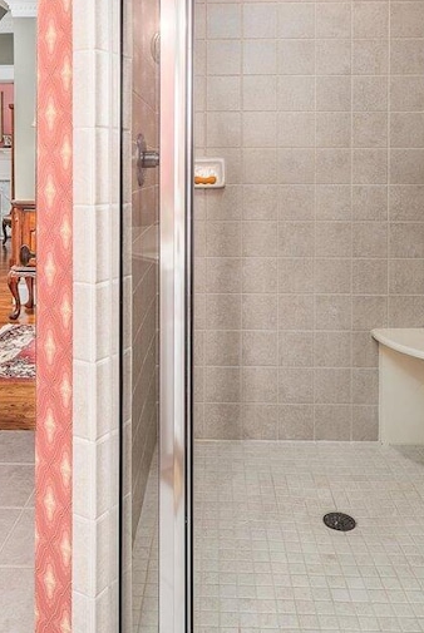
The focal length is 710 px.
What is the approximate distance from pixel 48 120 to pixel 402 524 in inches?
56.7

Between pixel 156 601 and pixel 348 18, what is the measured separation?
185 cm

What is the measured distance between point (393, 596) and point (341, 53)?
1.64 metres

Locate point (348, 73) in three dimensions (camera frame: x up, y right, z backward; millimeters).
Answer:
(792, 443, -2256)

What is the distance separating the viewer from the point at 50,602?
1.40m

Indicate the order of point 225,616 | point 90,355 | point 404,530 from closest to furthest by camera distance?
point 90,355, point 225,616, point 404,530

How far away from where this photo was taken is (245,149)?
2419mm

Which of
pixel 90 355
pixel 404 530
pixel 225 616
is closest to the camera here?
pixel 90 355

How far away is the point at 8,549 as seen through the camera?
7.21 feet

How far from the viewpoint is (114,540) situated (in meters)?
1.33

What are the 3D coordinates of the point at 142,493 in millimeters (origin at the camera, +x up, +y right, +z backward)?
(-328, -127, -1337)

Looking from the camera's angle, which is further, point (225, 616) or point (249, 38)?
point (249, 38)

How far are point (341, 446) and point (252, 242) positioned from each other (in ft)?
2.42

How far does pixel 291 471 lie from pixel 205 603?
0.69 meters

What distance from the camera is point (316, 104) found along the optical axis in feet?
7.58

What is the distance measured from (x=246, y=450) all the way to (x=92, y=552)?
3.10 ft

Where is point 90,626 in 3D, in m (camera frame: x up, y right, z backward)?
(-0.55, -0.21, -1.30)

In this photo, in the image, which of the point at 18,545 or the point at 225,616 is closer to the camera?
the point at 225,616

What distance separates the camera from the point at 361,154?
224cm

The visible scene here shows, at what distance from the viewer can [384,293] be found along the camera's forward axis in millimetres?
2199

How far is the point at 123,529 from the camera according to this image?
1353mm

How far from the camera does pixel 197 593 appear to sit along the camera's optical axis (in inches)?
55.1

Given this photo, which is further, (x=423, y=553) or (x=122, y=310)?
(x=423, y=553)
